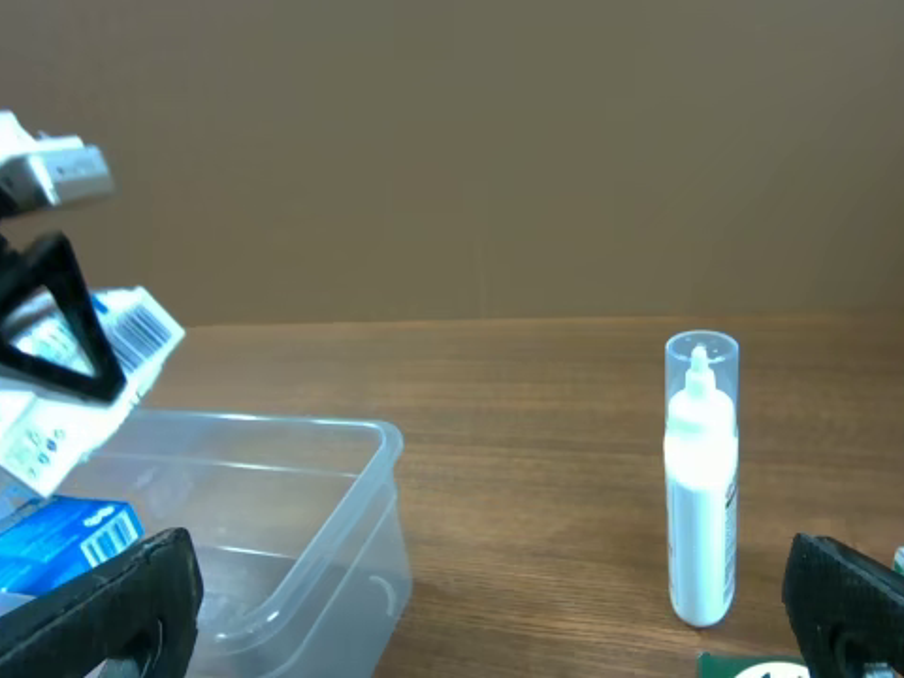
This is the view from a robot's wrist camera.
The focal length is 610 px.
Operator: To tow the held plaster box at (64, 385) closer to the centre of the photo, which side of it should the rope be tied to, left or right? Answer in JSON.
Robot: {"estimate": "right"}
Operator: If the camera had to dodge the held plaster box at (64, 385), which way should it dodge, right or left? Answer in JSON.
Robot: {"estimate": "right"}
